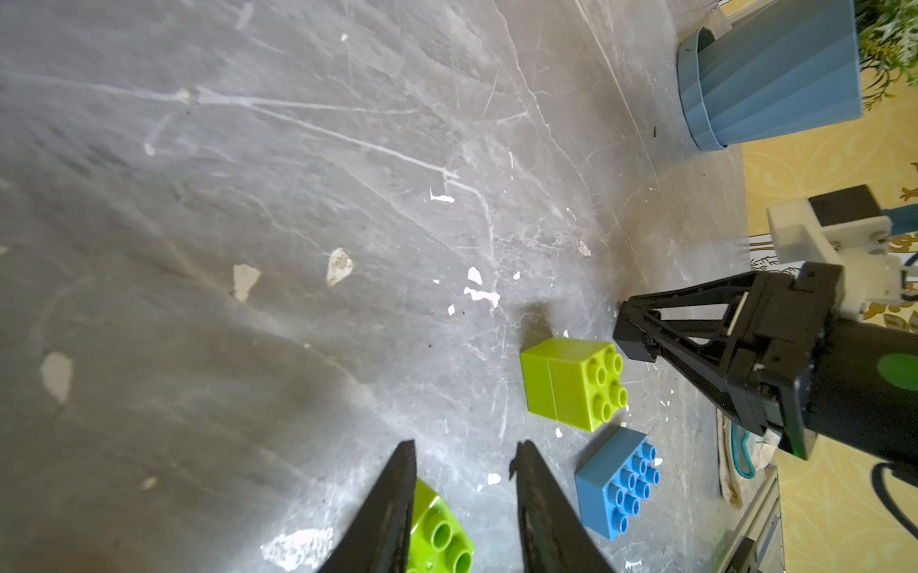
Tell me how much farther the gripper must advance to line up with the blue brick at pixel <615, 488>.
5.4 cm
Is the taller lime green block positioned less than 4 cm from the arm's fingertips? Answer yes or no.
no
How far sideways, vertically and forward or back is the lime green brick at pixel <441, 533> from the tool tip?
0.7 cm left; 4.2 cm down; 0.2 cm forward
State the lateral offset of the blue brick at pixel <615, 488> with respect to the gripper tips.
9.2 cm right
Self-check: in my camera frame, up or down to aim at the blue brick at pixel <615, 488>?
down
